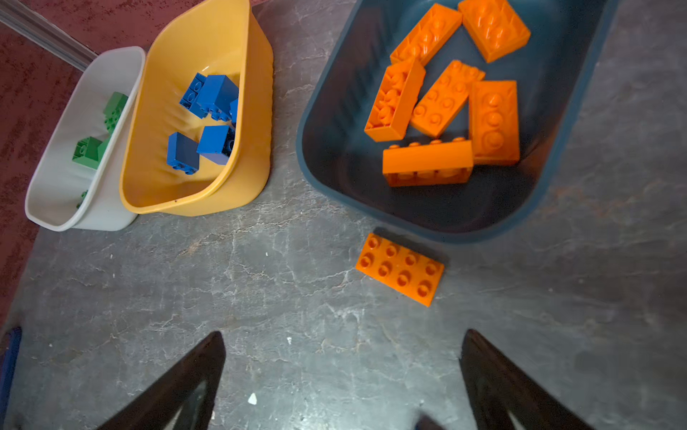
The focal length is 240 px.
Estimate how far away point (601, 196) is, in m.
0.167
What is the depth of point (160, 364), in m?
0.264
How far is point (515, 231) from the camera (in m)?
0.179
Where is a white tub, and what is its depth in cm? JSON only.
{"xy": [61, 180], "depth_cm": 36.3}
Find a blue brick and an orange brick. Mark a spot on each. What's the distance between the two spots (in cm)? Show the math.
Blue brick: pixel (182, 156), depth ≈ 29.9 cm
Orange brick: pixel (387, 262), depth ≈ 19.7 cm
Offset in the image plane ≈ 25.4 cm
Depth offset = 29.9 − 19.7 = 10.2 cm
Straight-line distance = √(offset in the image plane² + depth offset²) = √(25.4² + 10.2²) = 27.4 cm
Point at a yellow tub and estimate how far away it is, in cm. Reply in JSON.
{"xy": [213, 41], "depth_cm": 33.0}
